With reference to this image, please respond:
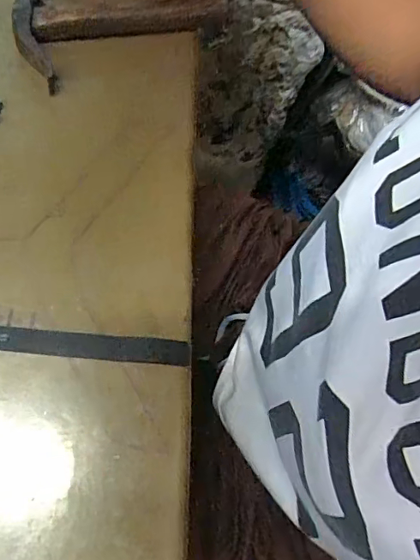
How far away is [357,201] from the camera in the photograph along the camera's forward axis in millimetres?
288

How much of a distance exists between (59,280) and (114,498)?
0.144 m

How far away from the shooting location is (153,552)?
270 millimetres

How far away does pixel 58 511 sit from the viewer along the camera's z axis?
0.265 metres

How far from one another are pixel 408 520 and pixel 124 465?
0.149m

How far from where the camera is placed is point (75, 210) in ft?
1.137

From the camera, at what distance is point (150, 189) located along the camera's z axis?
14.58 inches

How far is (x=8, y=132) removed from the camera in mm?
356

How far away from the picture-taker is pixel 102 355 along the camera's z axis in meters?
0.307

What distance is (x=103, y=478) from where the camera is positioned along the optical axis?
0.917 feet

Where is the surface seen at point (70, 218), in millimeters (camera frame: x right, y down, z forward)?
(-107, -46, 343)

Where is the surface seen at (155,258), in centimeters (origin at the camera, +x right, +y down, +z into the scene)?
(-4.4, -1.5, 34.9)

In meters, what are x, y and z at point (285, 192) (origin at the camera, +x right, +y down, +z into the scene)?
(0.114, -0.153, 0.896)

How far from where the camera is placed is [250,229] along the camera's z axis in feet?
1.700

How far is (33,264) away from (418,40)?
353 mm
